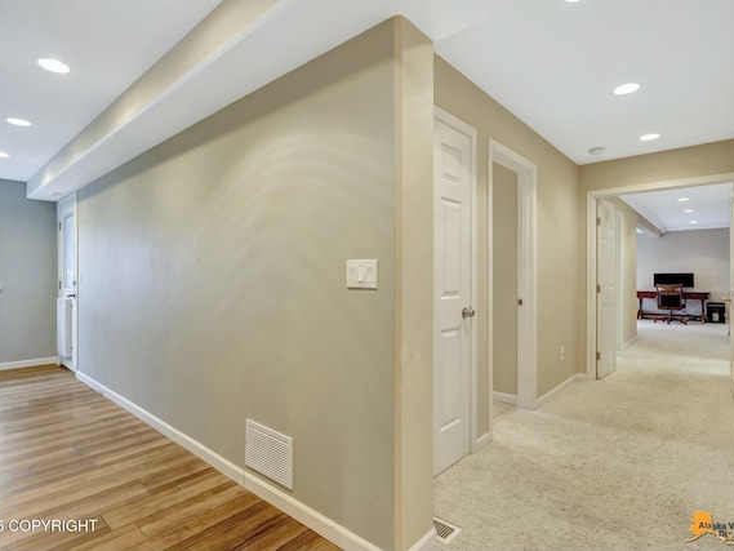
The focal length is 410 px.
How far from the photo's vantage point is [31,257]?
5448 mm

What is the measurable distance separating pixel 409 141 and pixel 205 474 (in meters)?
2.24

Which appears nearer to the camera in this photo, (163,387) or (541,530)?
(541,530)

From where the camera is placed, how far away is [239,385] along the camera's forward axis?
2.39m

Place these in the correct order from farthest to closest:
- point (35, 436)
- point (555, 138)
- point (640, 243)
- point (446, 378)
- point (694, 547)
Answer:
point (640, 243) → point (555, 138) → point (35, 436) → point (446, 378) → point (694, 547)

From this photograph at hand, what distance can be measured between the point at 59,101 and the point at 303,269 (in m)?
2.43

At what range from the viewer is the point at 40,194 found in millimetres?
5086

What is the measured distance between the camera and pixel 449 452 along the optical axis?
2490mm

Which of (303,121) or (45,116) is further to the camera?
(45,116)

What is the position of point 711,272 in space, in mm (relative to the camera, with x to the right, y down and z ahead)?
(9118, -68, 10799)

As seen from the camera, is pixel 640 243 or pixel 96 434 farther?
pixel 640 243

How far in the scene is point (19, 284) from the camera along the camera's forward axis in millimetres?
5366

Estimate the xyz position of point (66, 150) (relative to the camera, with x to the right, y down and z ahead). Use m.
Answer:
(-2.85, -1.19, 3.90)

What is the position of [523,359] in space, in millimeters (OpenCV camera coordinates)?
(1330, 714, 3484)

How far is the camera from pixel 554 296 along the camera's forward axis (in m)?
3.85

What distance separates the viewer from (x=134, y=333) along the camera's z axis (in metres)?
3.49

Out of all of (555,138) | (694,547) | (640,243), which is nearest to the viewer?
(694,547)

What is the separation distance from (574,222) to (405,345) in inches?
137

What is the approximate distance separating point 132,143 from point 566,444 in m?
3.88

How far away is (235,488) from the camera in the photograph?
2308 millimetres

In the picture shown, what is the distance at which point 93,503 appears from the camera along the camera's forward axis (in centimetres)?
217

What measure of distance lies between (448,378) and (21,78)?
10.7ft

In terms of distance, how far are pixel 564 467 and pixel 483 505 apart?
72cm
